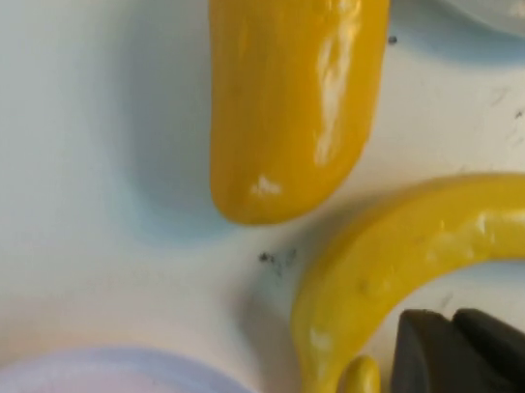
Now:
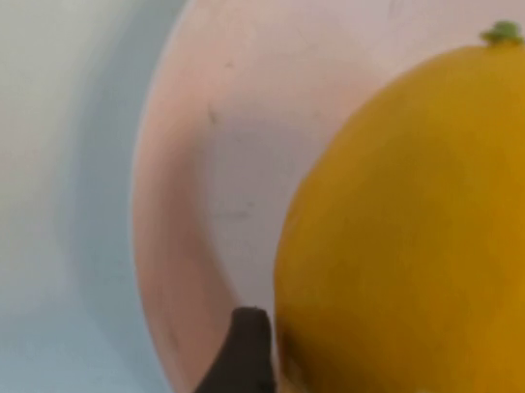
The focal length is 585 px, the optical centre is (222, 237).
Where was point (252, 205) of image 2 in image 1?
out of view
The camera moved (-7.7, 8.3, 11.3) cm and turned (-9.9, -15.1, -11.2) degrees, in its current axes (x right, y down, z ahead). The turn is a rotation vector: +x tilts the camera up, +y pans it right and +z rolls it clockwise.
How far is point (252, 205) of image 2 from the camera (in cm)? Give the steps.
Match in image 1: out of view, so can't triangulate
Depth by eye ~ 16.1 cm
